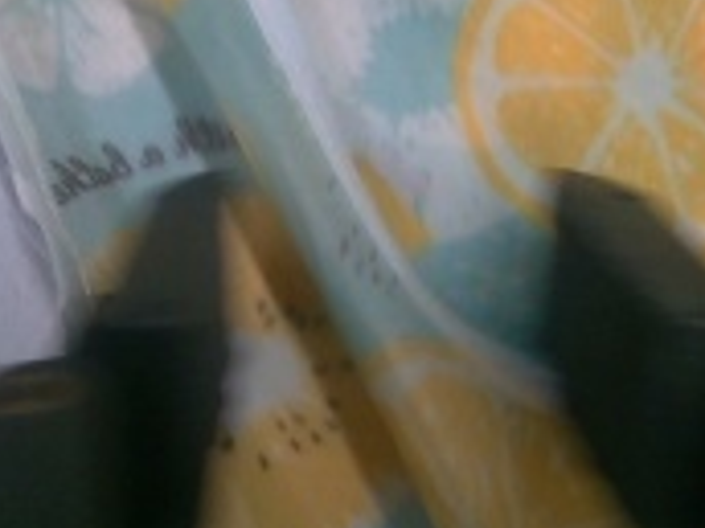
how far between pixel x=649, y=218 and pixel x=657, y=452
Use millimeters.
23mm
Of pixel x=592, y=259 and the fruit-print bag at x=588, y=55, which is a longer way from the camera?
the fruit-print bag at x=588, y=55
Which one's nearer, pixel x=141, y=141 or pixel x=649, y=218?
pixel x=649, y=218
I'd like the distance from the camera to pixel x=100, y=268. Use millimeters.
106mm
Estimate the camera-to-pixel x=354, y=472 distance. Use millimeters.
105mm
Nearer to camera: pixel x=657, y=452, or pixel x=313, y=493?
pixel x=657, y=452
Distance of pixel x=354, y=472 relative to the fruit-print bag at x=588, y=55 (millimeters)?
63mm
